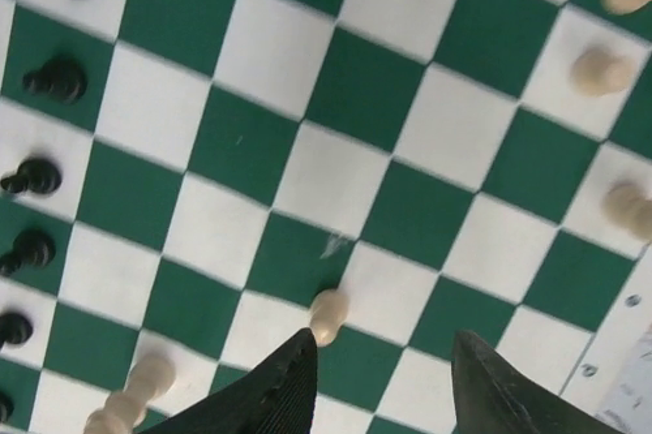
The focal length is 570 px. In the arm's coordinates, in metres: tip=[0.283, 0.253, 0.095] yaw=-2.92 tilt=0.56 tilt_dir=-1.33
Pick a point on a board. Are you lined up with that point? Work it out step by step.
Board: pixel (331, 133)
Where the gripper would land: (389, 249)
Offset right in the image ~ -0.021 m
Offset up in the image ~ 0.047 m
Image right, in the arm's axes = (cos(yaw), sin(yaw)) = (cos(-2.92), sin(-2.92)) = (-0.976, -0.220)
Image up, in the arm's axes = (-sin(yaw), cos(yaw)) = (0.220, -0.976)
Move = offset right * image right + offset up * image up = -0.021 * (-0.976, -0.220) + 0.047 * (0.220, -0.976) = (0.031, -0.041) m
Target = tip + move = (0.283, 0.253) + (0.031, -0.041) = (0.314, 0.212) m
Length of the move = sqrt(0.031**2 + (-0.041)**2) = 0.051 m
Lined up (within 0.02 m)? 0.051 >= 0.02, so no
